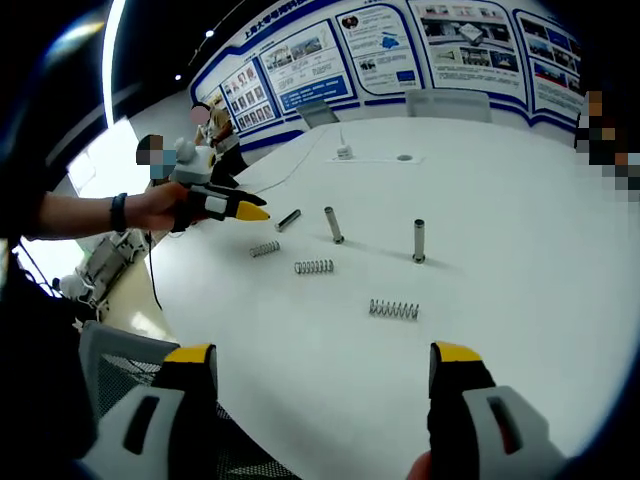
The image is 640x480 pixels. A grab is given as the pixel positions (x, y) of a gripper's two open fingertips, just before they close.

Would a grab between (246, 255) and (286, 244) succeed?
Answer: Yes

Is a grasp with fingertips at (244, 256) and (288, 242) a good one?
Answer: Yes

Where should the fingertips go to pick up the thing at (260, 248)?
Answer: [[248, 254], [283, 245]]

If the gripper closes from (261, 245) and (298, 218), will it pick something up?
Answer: No

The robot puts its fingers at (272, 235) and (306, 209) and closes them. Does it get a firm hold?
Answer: Yes

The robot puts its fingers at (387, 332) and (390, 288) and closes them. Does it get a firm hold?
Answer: Yes

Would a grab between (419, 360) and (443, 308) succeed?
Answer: No

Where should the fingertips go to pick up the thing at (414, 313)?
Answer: [[364, 306], [423, 315]]

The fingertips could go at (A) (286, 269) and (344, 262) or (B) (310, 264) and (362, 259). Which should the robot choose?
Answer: A

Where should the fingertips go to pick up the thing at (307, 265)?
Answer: [[287, 268], [343, 265]]

